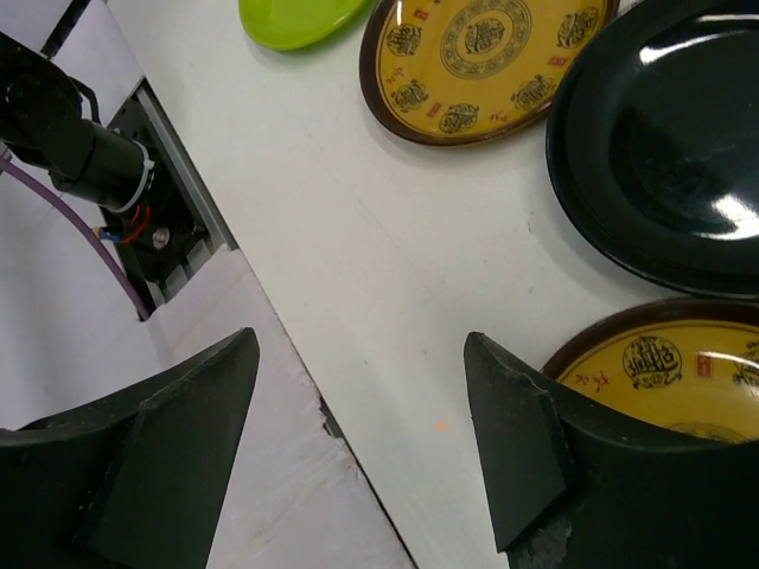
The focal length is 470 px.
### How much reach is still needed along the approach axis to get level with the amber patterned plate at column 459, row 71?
19.7 centimetres

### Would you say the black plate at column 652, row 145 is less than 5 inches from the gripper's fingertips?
no

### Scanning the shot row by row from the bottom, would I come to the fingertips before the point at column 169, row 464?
no

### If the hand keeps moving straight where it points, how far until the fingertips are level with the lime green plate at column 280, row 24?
31.0 centimetres

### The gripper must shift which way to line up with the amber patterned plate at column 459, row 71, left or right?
right

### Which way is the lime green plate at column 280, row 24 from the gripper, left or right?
left

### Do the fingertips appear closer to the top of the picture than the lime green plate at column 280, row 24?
no

